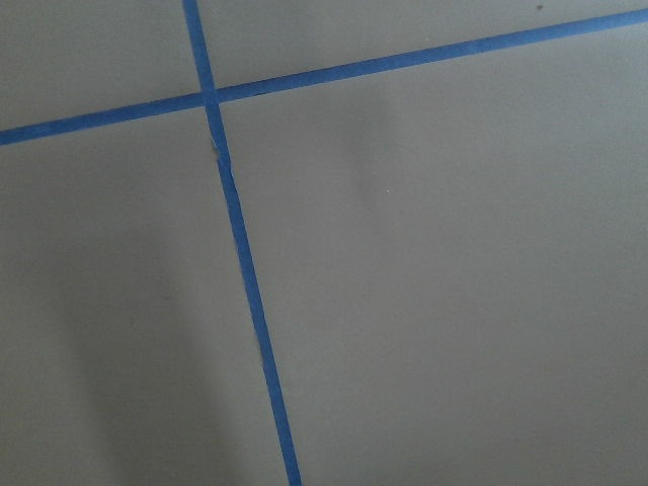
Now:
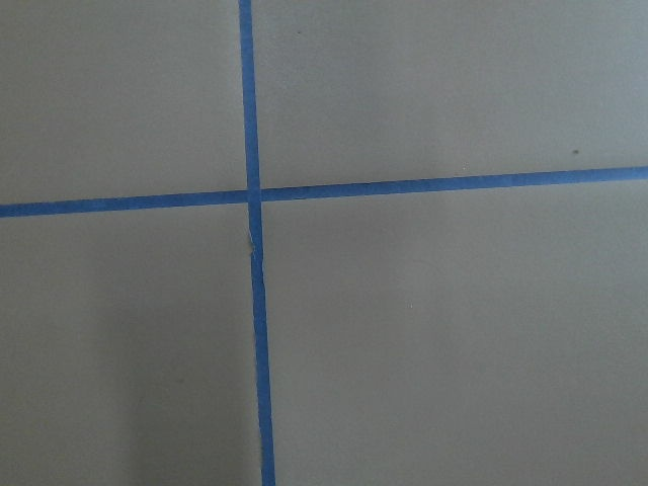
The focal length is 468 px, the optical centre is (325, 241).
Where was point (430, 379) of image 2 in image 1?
[415, 259]
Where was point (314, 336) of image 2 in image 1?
[295, 235]
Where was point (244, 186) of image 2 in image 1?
[197, 88]
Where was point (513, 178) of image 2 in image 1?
[478, 44]
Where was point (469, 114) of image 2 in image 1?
out of view
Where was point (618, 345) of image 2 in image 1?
[590, 202]
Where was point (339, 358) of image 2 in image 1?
[324, 253]
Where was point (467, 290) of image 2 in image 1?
[441, 167]
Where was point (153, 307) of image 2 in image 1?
[125, 229]
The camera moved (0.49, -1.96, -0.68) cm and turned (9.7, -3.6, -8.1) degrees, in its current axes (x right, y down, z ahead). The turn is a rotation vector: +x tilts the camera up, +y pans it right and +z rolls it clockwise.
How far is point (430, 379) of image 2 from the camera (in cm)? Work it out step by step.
Same point in image 1: (415, 259)
Lens distortion: small
With the camera's turn undone = (415, 259) rotated by (-9.7, 3.6, 8.1) degrees = (439, 356)
Shift in y = 356 − 379 = -23 px
Pixels from centre = 356 − 241 = 115 px
Depth = (focal length × move down − pixels from centre × move ahead) / shift = (468 × (-1.96) − 115 × (-0.68)) / (-23) = (-917.28 − (-78.2)) / (-23) = -839.08 / (-23) = 36.5 cm
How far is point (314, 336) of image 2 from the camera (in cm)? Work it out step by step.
Same point in image 1: (295, 235)
Lens distortion: small
With the camera's turn undone = (295, 235) rotated by (-9.7, 3.6, 8.1) degrees = (320, 312)
Shift in y = 312 − 336 = -24 px
Pixels from centre = 312 − 241 = 71 px
Depth = (focal length × move down − pixels from centre × move ahead) / shift = (468 × (-1.96) − 71 × (-0.68)) / (-24) = (-917.28 − (-48.28)) / (-24) = -869 / (-24) = 36.2 cm
